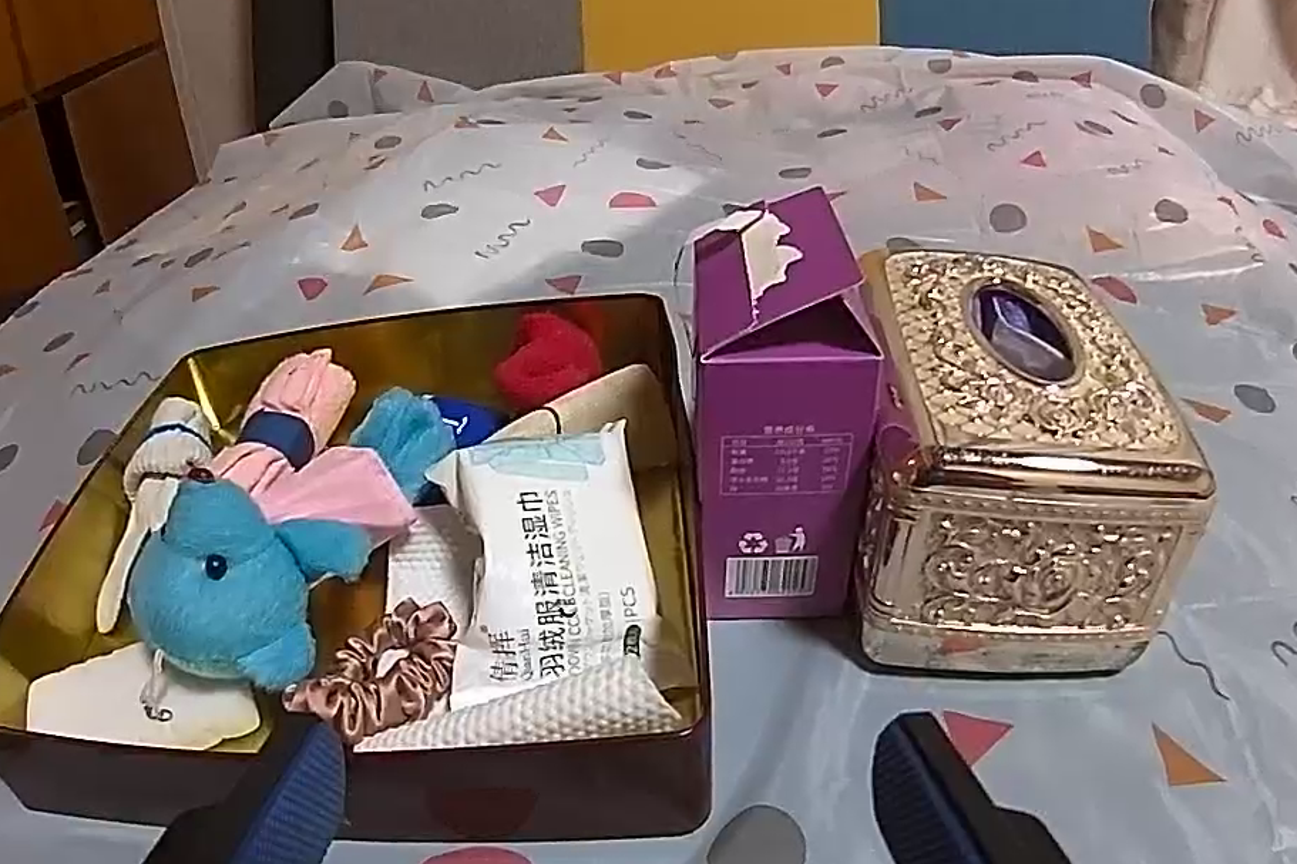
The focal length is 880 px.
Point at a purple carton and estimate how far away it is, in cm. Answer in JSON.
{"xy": [786, 353], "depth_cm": 26.8}
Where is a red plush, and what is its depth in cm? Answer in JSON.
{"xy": [550, 359], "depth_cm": 40.5}
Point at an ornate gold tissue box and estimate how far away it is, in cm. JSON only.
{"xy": [1040, 481], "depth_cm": 24.8}
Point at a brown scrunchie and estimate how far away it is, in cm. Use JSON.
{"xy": [359, 699], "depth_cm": 27.9}
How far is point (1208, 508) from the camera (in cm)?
24.2
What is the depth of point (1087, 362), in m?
0.284
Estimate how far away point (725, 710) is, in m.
0.300
